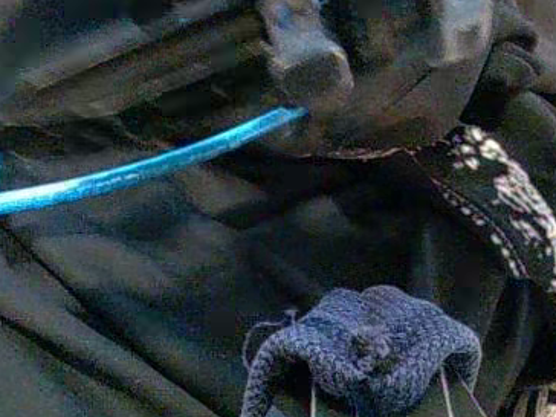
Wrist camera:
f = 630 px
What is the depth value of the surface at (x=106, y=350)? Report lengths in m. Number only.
0.178
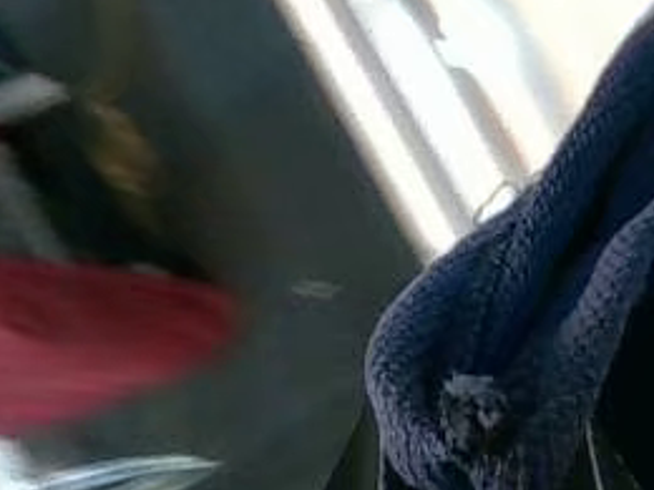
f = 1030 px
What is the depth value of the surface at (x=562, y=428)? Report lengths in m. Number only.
0.077
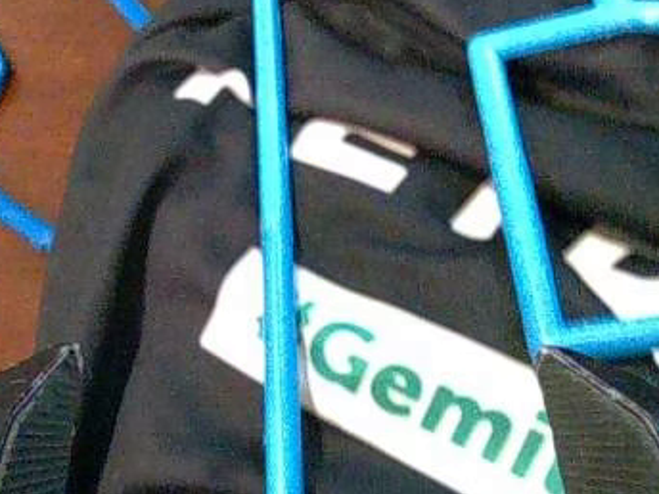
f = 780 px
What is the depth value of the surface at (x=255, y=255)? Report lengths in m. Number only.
0.161
